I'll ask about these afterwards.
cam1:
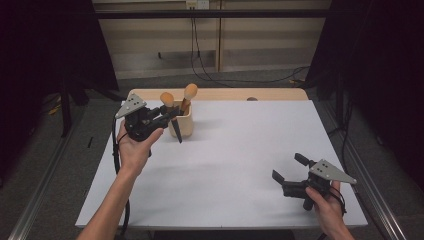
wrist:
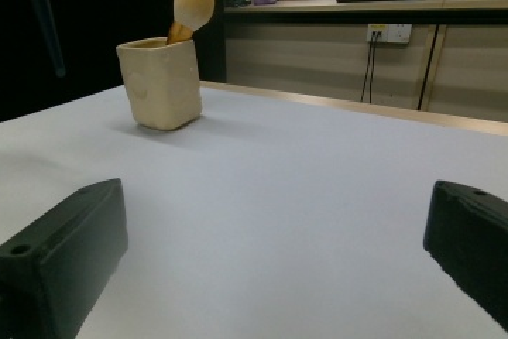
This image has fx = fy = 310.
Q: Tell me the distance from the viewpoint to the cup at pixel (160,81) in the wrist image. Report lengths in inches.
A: 15
